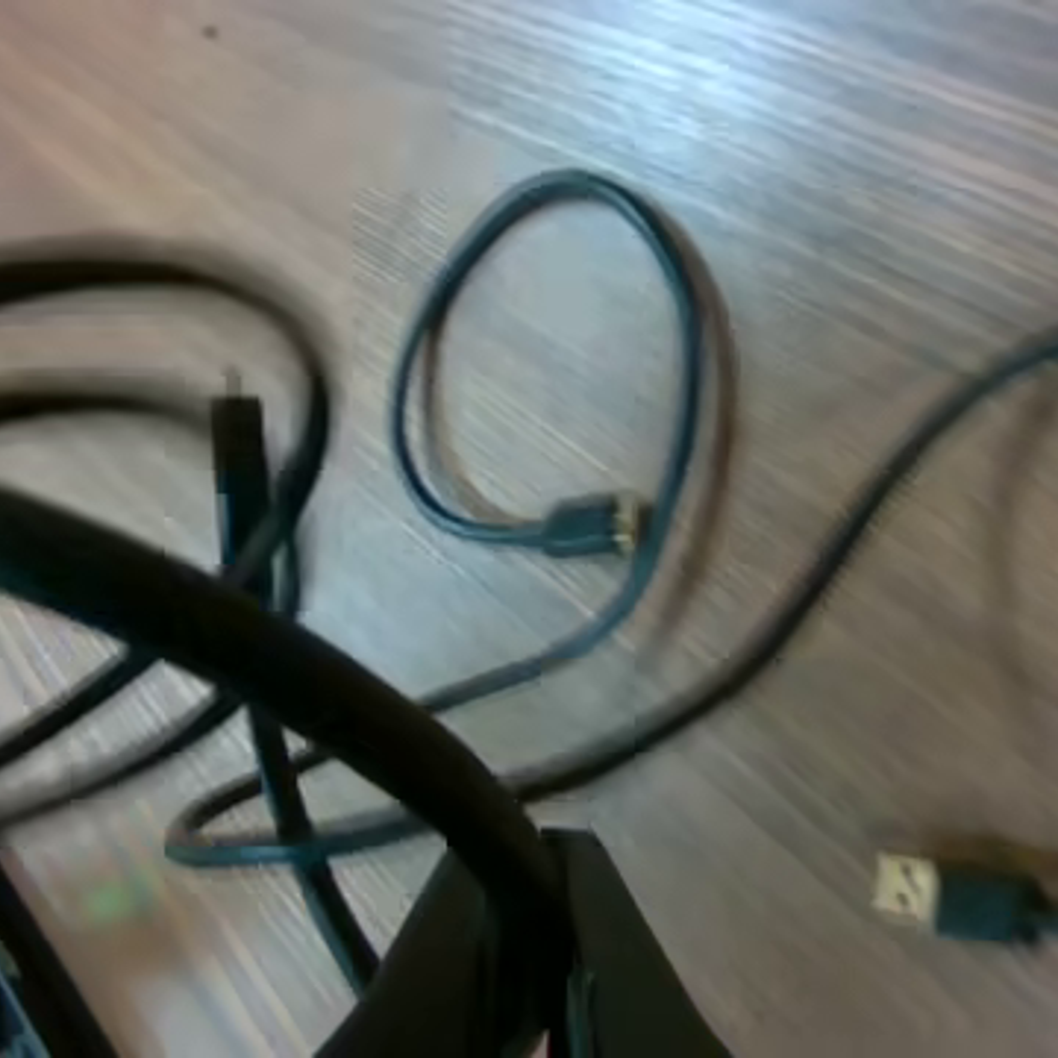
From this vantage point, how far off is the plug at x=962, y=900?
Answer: It's roughly 8.0 inches from the lens.
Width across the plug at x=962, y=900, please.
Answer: 0.6 inches wide.
